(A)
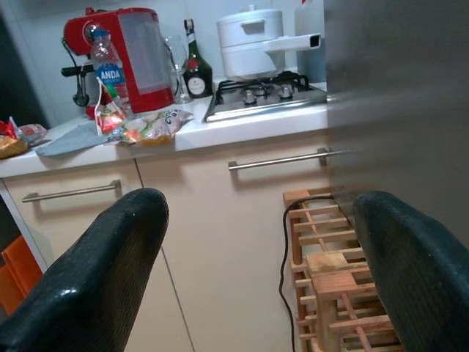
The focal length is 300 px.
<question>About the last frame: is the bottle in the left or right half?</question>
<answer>left</answer>
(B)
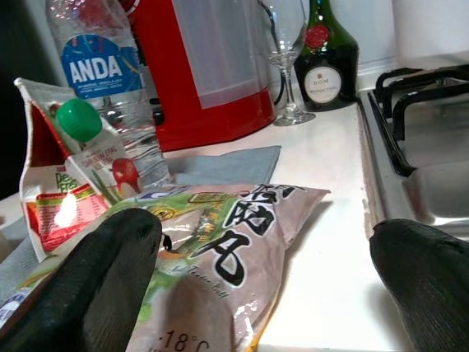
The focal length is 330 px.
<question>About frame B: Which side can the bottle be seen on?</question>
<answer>right</answer>
